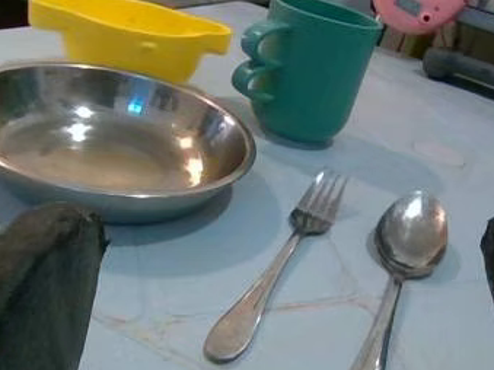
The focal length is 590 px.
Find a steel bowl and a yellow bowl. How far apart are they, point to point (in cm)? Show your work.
Steel bowl: at (134, 147), depth: about 34.9 cm
Yellow bowl: at (153, 40), depth: about 37.7 cm
Difference across the image: about 7.2 cm
Depth difference = 37.7 - 34.9 = 2.8 cm
Total distance = sqrt(difference across the image^2 + depth difference^2) = sqrt(7.2^2 + 2.8^2) = 7.7 cm
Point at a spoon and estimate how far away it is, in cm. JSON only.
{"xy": [413, 225], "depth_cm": 30.8}
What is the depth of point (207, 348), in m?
0.22
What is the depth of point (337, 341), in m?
0.25
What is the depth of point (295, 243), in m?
0.31
